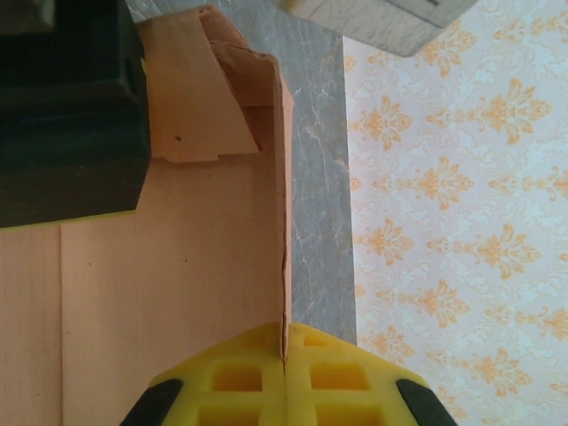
Question: Guess how far point 90,244 is from the lens. (in centimeters)
Answer: 13.4 cm

Question: Compared with point 535,176, is point 308,401 closer to the camera?
Answer: yes

Question: Could you tell me how far apart point 535,176 and point 90,244 really are in centimeters?
Answer: 37.9 cm

Question: What's farther from the viewpoint: point 67,372 or point 374,193?
Answer: point 374,193

Question: Give me the range from the camera to point 502,328. (in centimeters)
Answer: 37.9 cm

Question: If you measured straight from point 502,328 to point 374,193 with a ruler, what would you get in centimeters?
Answer: 20.5 cm

Question: how far away is point 466,330 from the camera in this shot
(in centimeters)
Answer: 40.0 cm

Question: Determine the distance from point 466,330 to point 308,401. (in centimeters)
Answer: 41.3 cm

